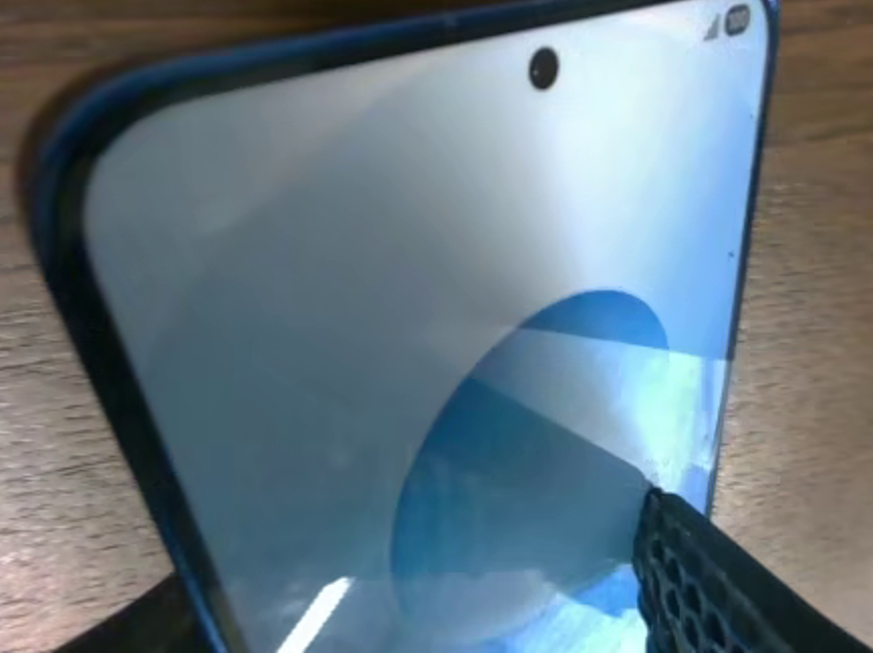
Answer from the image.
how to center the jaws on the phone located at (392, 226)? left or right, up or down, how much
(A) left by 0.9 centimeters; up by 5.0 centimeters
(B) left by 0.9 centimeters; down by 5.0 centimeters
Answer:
A
